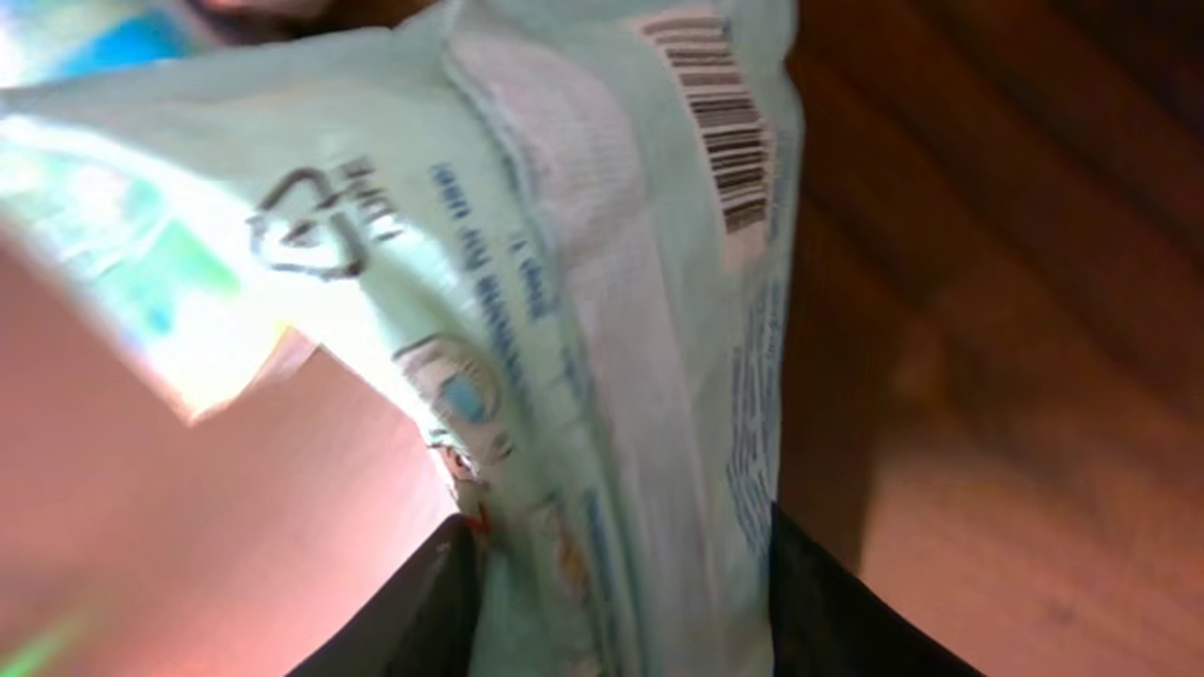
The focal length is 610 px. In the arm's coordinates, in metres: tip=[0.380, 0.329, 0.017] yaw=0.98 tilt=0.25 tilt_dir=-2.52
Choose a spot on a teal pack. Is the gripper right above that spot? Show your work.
Teal pack: pixel (491, 181)
Spot straight below the gripper: (595, 560)
Gap right in the image ≈ -0.010 m
Gap up in the image ≈ 0.058 m
Image right, in the arm's axes = (cos(yaw), sin(yaw)) = (cos(0.98), sin(0.98)) = (0.557, 0.830)
Image up, in the arm's axes = (-sin(yaw), cos(yaw)) = (-0.830, 0.557)
Move = gap right × image right + gap up × image up = -0.010 × (0.557, 0.830) + 0.058 × (-0.830, 0.557) = (-0.054, 0.024) m
New position = tip + move = (0.380, 0.329) + (-0.054, 0.024) = (0.326, 0.353) m
Distance to move = √((-0.054)² + 0.024²) = 0.059 m
Lined up (within 0.02 m)? 0.059 ≥ 0.02, so no
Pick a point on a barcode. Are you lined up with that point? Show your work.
Barcode: pixel (687, 38)
Spot straight below the gripper: (595, 560)
Gap right in the image ≈ 0.009 m
Gap up in the image ≈ 0.075 m
Image right, in the arm's axes = (cos(yaw), sin(yaw)) = (cos(0.98), sin(0.98)) = (0.557, 0.830)
Image up, in the arm's axes = (-sin(yaw), cos(yaw)) = (-0.830, 0.557)
Move = gap right × image right + gap up × image up = 0.009 × (0.557, 0.830) + 0.075 × (-0.830, 0.557) = (-0.057, 0.049) m
New position = tip + move = (0.380, 0.329) + (-0.057, 0.049) = (0.323, 0.378) m
Distance to move = √((-0.057)² + 0.049²) = 0.075 m
Lined up (within 0.02 m)? 0.075 ≥ 0.02, so no
